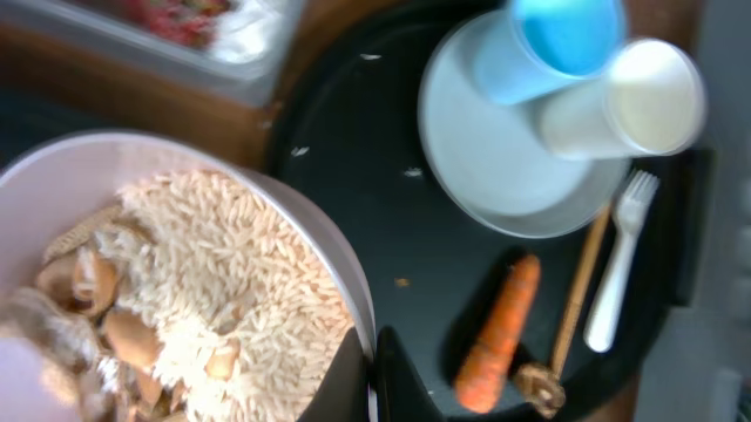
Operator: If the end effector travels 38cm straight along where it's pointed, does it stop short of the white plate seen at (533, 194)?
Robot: no
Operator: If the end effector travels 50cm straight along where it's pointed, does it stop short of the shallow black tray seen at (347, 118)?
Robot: no
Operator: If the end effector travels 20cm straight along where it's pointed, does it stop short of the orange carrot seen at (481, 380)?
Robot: no
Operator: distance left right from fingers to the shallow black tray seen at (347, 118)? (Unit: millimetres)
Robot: left 22mm
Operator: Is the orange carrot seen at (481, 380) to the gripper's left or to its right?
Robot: right
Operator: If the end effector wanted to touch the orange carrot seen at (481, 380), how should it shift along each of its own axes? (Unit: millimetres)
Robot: right 80mm / down 168mm / forward 130mm
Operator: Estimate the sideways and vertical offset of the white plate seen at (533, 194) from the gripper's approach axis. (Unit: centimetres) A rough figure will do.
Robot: right 13cm / down 6cm
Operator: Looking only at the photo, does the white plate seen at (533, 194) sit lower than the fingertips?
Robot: no
